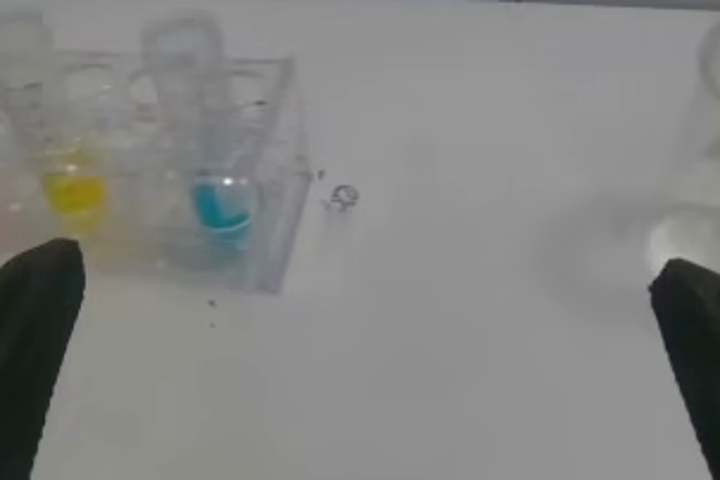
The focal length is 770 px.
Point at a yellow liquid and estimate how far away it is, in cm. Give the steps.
Pixel: (74, 188)
Edges: (48, 201), (104, 182)
Span in pixels = sqrt((104 - 48)**2 + (201 - 182)**2) = 59 px
Real span ~ 2.7 cm
Distance = focal length * real span / span in pixels = 770 * 2.7 / 59 = 35.2 cm
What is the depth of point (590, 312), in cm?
34.2
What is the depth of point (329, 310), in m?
0.355
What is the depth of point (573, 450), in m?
0.303
